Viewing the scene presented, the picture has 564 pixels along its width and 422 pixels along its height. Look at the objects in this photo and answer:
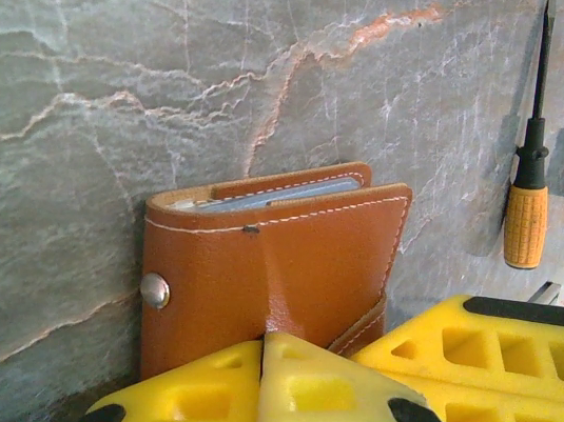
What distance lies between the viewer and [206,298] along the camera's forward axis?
77 mm

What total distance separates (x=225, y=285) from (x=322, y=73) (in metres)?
0.058

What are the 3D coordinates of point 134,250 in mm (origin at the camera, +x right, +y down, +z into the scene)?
(-28, 7, 76)

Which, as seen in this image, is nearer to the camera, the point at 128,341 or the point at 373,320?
the point at 128,341

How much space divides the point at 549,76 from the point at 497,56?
0.357 feet

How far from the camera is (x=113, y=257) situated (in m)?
0.073

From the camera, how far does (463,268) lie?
23.8cm

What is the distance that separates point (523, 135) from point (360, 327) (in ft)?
0.675

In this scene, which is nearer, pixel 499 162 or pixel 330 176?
pixel 330 176

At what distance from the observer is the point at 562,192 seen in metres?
0.424

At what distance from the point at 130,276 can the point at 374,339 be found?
0.251 ft

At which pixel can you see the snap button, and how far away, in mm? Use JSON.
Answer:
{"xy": [154, 289], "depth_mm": 73}

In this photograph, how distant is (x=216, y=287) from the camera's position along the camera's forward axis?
0.078 m

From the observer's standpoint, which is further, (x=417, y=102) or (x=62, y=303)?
(x=417, y=102)

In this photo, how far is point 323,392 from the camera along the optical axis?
7.2cm

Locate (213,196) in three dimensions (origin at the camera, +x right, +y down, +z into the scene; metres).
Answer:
(-0.014, -0.003, 0.084)

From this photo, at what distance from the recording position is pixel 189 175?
0.081 metres

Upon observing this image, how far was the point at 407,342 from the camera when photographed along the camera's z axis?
0.104 metres
